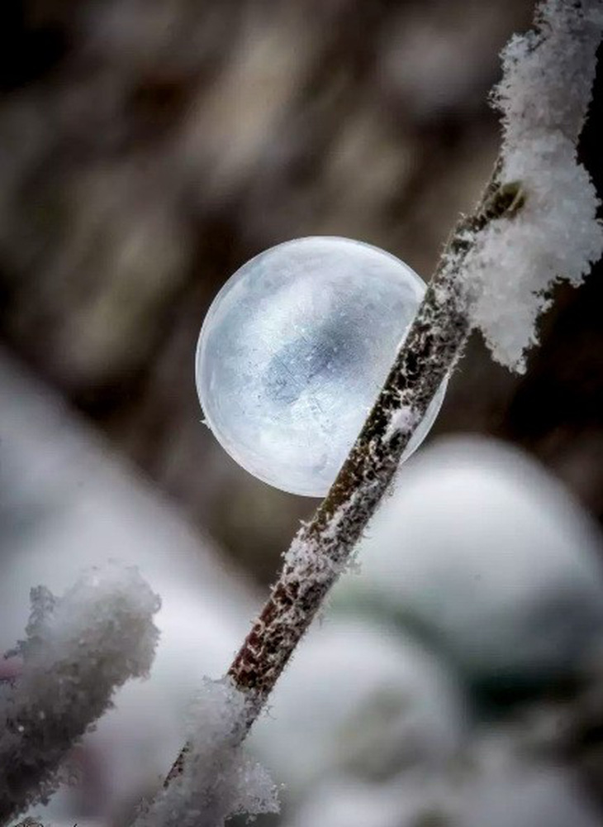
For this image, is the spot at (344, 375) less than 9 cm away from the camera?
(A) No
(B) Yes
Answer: (A)
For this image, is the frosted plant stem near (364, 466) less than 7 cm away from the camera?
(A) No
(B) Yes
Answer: (A)
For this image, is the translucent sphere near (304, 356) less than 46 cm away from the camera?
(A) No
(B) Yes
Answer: (B)
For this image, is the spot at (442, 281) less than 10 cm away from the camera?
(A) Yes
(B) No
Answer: (B)
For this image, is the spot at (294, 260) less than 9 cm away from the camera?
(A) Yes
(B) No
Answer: (B)
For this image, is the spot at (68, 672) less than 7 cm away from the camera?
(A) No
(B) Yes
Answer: (A)
